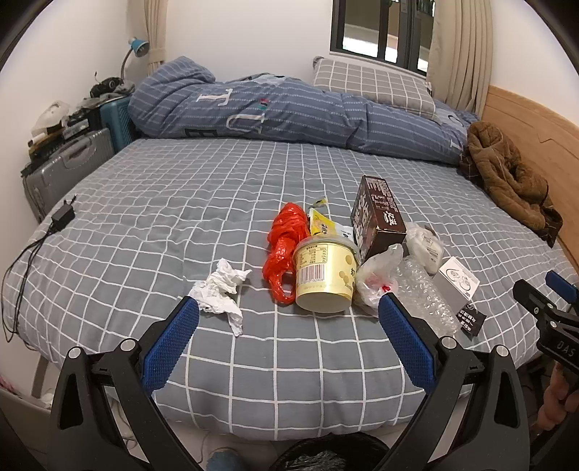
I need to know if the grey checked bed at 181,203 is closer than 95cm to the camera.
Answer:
yes
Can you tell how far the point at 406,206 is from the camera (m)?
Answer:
0.492
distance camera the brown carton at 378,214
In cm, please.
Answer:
28.5
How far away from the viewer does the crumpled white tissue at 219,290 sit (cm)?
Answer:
25.2
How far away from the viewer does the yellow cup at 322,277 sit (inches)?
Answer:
9.2
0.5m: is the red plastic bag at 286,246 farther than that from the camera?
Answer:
no
